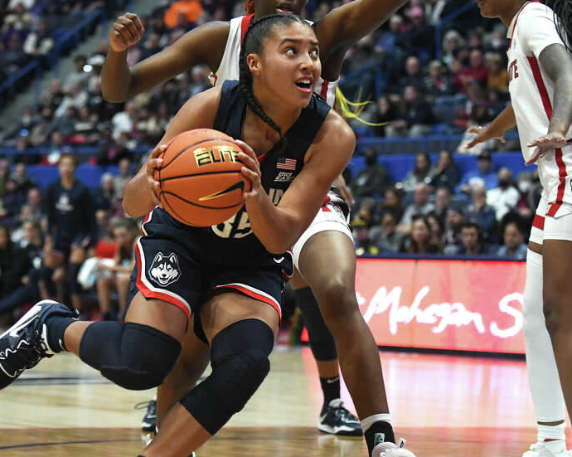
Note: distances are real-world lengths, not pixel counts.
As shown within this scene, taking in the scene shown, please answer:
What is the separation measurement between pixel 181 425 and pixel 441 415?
3685 millimetres

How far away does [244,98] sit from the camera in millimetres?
4367

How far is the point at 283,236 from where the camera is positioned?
3.99 meters

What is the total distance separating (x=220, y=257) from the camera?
429cm

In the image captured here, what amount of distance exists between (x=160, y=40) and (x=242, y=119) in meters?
17.5

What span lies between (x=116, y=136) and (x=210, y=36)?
47.8 feet

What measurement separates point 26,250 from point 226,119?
12.2 metres

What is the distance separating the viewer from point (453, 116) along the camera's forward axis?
16600mm

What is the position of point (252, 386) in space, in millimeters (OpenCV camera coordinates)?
(-100, 469, 3943)

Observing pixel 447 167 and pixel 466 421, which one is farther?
pixel 447 167

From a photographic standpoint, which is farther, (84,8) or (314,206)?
(84,8)

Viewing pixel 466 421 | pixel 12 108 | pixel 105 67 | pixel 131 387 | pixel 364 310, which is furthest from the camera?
pixel 12 108

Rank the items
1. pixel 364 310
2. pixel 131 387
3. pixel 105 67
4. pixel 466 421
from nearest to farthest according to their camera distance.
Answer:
1. pixel 131 387
2. pixel 105 67
3. pixel 466 421
4. pixel 364 310

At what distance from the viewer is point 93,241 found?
48.2 ft

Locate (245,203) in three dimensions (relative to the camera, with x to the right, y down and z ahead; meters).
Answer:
(-0.12, -0.07, 3.88)

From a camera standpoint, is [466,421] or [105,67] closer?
[105,67]

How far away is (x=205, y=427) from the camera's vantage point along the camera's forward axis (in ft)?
12.8

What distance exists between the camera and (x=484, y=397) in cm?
851

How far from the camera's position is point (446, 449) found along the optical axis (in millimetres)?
5926

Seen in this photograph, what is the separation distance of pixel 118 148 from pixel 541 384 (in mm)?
13720

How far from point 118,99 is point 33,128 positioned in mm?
16882

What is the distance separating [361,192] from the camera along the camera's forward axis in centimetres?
1565

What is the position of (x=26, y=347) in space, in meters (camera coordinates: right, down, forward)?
(-0.86, 0.40, 4.42)
